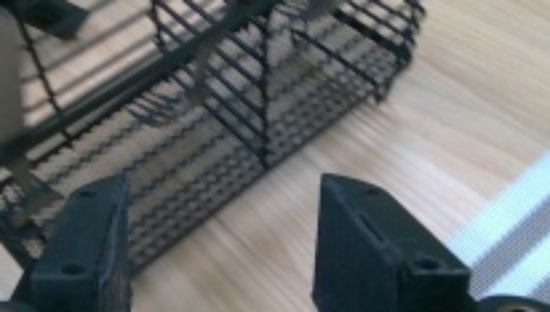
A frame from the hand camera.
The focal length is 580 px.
Of the point at [489, 289] and the point at [81, 308], the one nearer the lens is the point at [81, 308].
The point at [377, 172] and the point at [476, 126] are 57 millimetres apart.
The camera depth at the point at [476, 126] is 308 millimetres.
Relative to the camera, the point at [132, 185] sits at a depth of 285 millimetres.
In camera coordinates, the point at [377, 172] has a depth of 291 millimetres.
